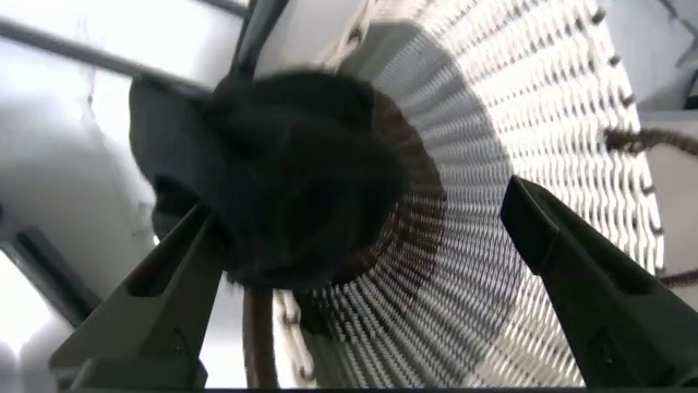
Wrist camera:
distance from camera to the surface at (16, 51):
470 mm
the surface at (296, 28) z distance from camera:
607 mm
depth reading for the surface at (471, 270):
498 mm
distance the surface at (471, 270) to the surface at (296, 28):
485 mm
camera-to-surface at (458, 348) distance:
463 mm
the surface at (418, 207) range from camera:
596 mm
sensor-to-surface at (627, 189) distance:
294 mm
